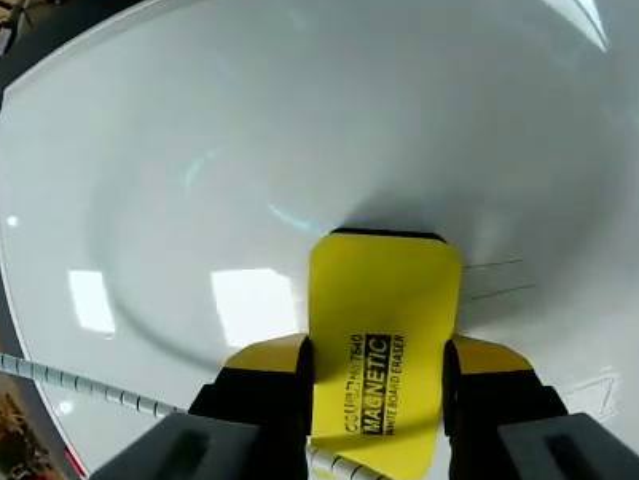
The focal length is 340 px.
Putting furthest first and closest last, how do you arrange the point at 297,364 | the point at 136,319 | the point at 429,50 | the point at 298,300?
the point at 136,319
the point at 298,300
the point at 429,50
the point at 297,364

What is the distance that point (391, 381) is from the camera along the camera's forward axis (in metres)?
0.098

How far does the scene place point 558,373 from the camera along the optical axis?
0.401 feet

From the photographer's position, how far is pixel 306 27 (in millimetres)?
122

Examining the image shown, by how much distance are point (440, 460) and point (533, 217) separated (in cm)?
13.1

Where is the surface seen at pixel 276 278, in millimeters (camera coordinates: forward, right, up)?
(141, -18, -16)

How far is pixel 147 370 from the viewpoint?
17.0 cm

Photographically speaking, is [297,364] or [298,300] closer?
[297,364]

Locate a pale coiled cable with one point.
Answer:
(101, 393)

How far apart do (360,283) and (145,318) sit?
0.422ft

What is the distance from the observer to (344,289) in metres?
0.101

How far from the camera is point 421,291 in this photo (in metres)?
0.097

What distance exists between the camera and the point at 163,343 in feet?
0.534

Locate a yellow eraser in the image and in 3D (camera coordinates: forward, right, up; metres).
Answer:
(384, 284), at (0.099, 0.019, -0.014)

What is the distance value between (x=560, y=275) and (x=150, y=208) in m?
0.190

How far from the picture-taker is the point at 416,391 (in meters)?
0.097

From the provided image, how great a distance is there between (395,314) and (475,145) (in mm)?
72

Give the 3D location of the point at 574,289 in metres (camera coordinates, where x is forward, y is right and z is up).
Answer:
(0.115, 0.109, -0.026)

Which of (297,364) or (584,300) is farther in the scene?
(584,300)
